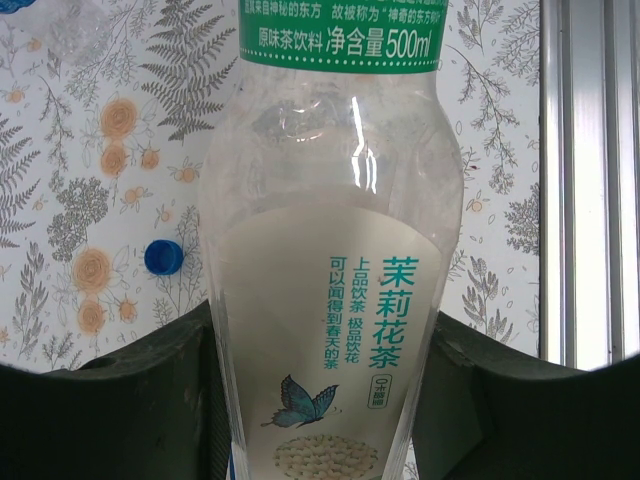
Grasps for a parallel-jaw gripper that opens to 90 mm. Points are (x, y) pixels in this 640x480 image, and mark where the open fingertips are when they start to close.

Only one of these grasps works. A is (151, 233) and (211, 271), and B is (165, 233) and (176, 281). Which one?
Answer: B

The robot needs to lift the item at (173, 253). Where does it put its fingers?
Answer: [[160, 287], [170, 229]]

